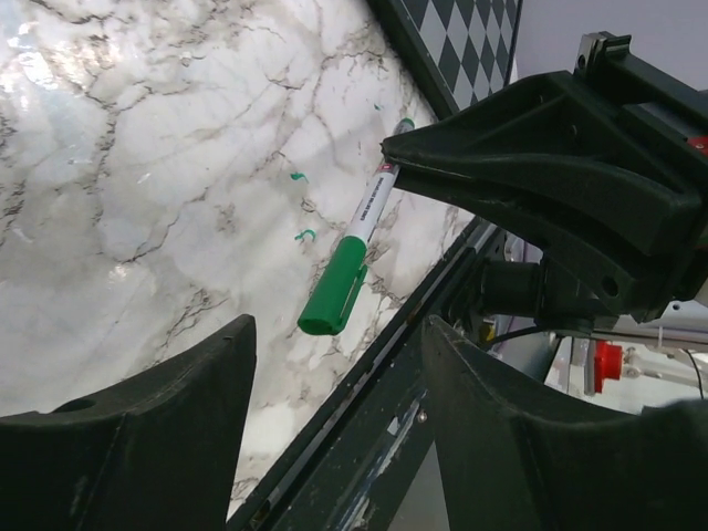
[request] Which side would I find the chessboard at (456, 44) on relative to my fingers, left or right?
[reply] Going by the photo, right.
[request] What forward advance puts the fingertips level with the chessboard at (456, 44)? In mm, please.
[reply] 313 mm along the approach axis.
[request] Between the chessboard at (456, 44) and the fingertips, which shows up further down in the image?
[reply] In the image, the fingertips appear further down.
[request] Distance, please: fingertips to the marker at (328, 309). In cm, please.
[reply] I estimate 1.2 cm.
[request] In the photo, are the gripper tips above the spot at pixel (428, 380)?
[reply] Yes.
